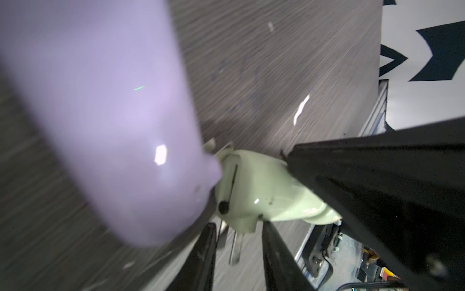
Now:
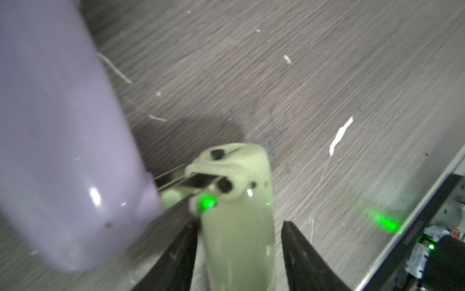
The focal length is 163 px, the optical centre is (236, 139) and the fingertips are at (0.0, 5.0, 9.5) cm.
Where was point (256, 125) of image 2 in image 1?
[243, 83]
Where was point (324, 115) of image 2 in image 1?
[292, 88]
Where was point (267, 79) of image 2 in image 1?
[254, 40]
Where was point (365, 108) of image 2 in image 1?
[316, 89]
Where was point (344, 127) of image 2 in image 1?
[303, 102]
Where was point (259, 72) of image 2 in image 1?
[248, 31]
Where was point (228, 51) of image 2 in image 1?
out of view
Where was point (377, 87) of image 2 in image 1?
[324, 74]
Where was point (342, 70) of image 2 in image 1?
[305, 52]
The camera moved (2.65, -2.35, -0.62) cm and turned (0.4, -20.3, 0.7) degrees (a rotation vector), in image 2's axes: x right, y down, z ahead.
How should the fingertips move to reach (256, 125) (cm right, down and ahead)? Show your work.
Match in image 1: (243, 83)
Lens distortion: small
Without the rotation = (243, 83) rotated by (-0.4, 20.3, -0.7) degrees = (304, 79)
Disparity in x = 304 - 256 = 48 px
Pixels from centre = 304 - 236 = 68 px
Depth = (focal length × move right - pixels from centre × move ahead) / disparity = (163 × 2.65 - 68 × (-0.62)) / 48 = (431.95 - (-42.16)) / 48 = 474.11 / 48 = 9.9 cm
Right of the camera = (x - centre x) × depth / focal length = (256 - 236) × 9.9 / 163 = 1.2 cm
Down from the camera = (y - centre y) × depth / focal length = (125 - 139) × 9.9 / 163 = -0.9 cm
From the fingertips = (right, down, depth) - fingertips = (1.2, -0.9, 9.9) - (0.0, 5.0, 9.5) = (1.2, -5.9, 0.4) cm
Is that point where the fingertips would close? no
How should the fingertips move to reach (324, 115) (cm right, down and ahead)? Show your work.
Match in image 1: (292, 88)
Lens distortion: small
Without the rotation = (292, 88) rotated by (-0.4, 20.3, -0.7) degrees = (368, 77)
Disparity in x = 368 - 324 = 44 px
Pixels from centre = 368 - 236 = 132 px
Depth = (focal length × move right - pixels from centre × move ahead) / disparity = (163 × 2.65 - 132 × (-0.62)) / 44 = (431.95 - (-81.84)) / 44 = 513.79 / 44 = 11.7 cm
Right of the camera = (x - centre x) × depth / focal length = (324 - 236) × 11.7 / 163 = 6.3 cm
Down from the camera = (y - centre y) × depth / focal length = (115 - 139) × 11.7 / 163 = -1.7 cm
From the fingertips = (right, down, depth) - fingertips = (6.3, -1.7, 11.7) - (0.0, 5.0, 9.5) = (6.3, -6.7, 2.2) cm
Is that point where the fingertips would close? no
